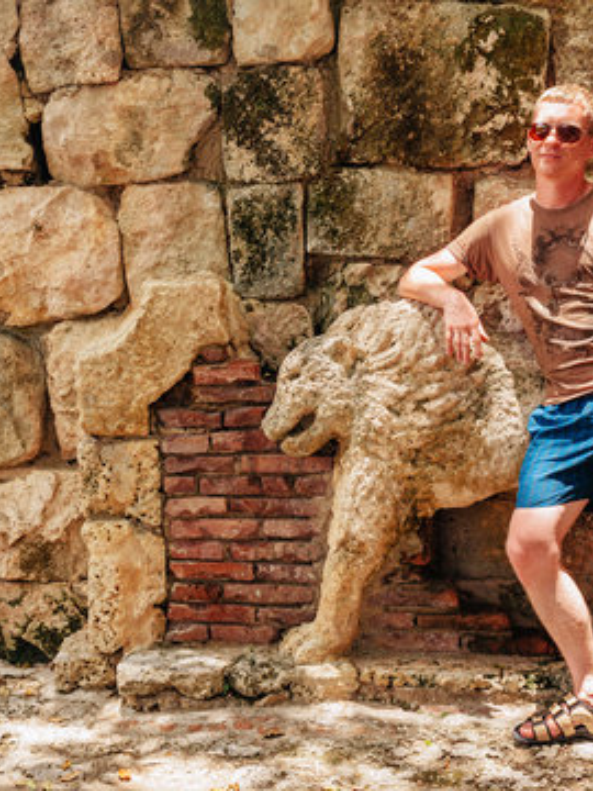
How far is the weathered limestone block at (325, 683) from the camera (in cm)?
305.1
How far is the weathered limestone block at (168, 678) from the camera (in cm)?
310.9
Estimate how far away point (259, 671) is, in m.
3.072
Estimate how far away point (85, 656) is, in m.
3.354
